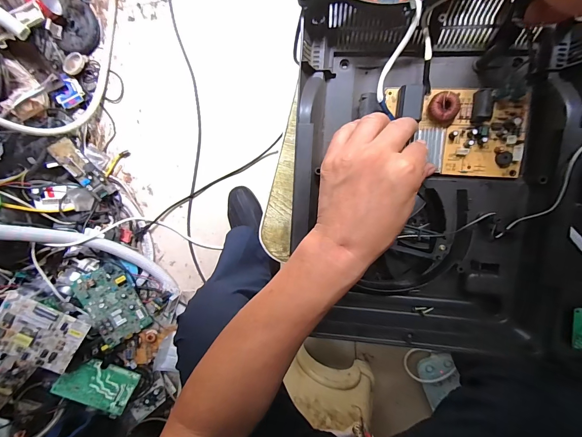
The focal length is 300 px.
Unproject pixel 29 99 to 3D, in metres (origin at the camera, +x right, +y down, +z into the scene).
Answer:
(-0.659, -0.298, 0.744)

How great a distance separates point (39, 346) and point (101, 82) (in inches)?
28.11

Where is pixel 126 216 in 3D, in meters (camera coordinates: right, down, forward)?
(-0.491, -0.004, 0.877)

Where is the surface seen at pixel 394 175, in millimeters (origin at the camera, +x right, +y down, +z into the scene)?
(80, -33, 233)

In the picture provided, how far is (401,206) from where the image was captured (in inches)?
9.40

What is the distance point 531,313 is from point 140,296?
2.991 ft

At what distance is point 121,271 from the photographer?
2.782 ft

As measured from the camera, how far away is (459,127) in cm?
32.5

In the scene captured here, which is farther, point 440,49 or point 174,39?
point 174,39

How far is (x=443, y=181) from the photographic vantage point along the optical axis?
1.089 ft

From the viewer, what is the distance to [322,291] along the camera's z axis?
25.3 centimetres

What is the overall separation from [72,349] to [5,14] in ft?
2.618

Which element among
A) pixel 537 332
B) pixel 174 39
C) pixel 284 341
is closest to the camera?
pixel 284 341

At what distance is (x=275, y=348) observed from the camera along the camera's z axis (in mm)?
264

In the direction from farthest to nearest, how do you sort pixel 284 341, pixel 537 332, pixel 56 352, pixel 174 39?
1. pixel 174 39
2. pixel 56 352
3. pixel 537 332
4. pixel 284 341

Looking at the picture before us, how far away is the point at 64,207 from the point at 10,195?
0.113 meters

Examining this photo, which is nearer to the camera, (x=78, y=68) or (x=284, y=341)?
(x=284, y=341)

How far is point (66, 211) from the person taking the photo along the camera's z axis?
32.28 inches

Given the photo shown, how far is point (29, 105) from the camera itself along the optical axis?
0.742m

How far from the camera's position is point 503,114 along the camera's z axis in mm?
319

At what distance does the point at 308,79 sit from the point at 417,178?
0.568 feet

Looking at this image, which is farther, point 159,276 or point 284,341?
point 159,276

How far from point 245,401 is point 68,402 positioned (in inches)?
31.31
